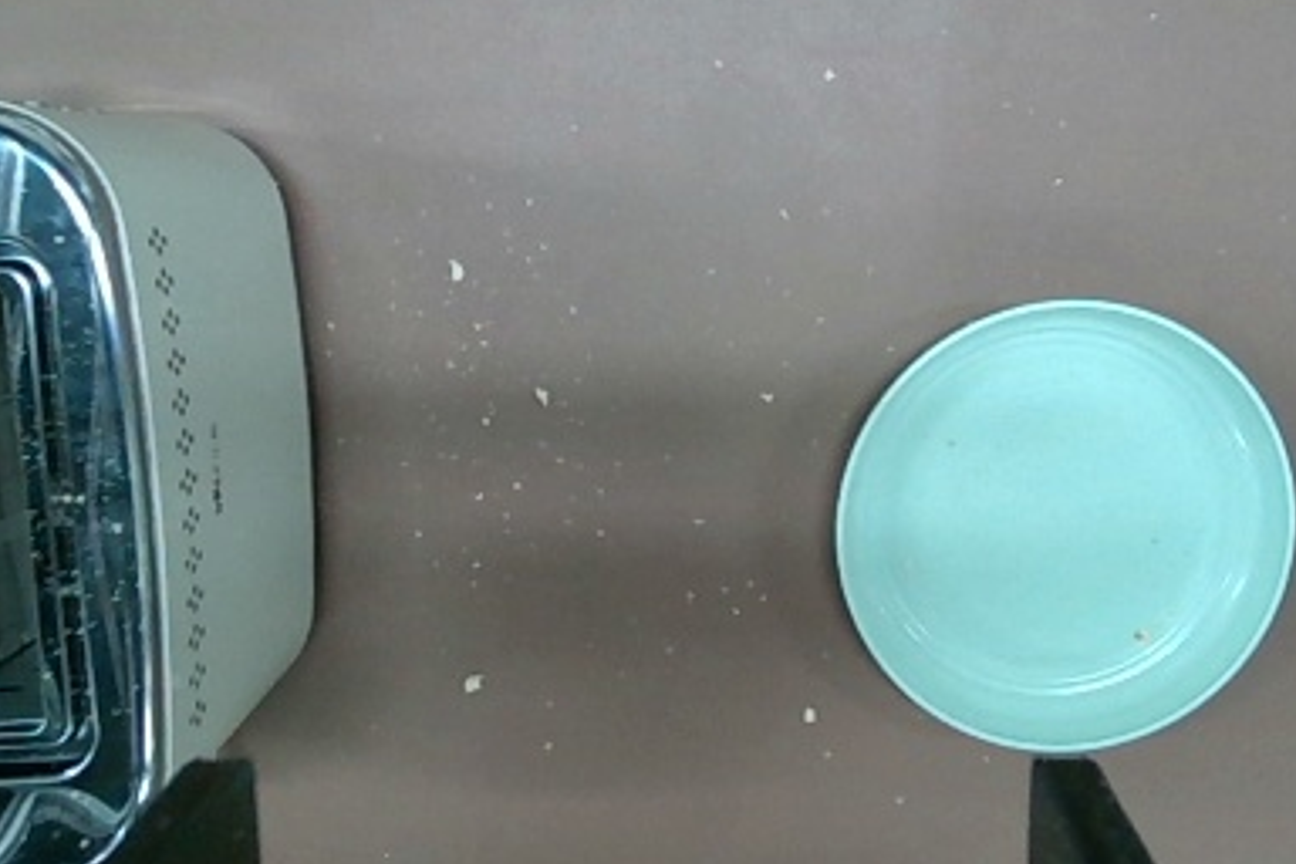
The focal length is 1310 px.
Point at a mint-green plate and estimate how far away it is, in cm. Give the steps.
Pixel: (1068, 497)
Edges: (838, 528), (1294, 528)
Size in the image = 1294 - 838 = 456 px
Physical size ≈ 19.8 cm
Distance = focal length × physical size / size in the image = 1310 × 19.8 / 456 = 56.9 cm
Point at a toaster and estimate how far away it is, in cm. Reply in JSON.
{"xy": [55, 291], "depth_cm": 38.4}
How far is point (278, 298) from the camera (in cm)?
52.7
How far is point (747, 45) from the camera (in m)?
0.560
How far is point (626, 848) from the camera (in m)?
0.593
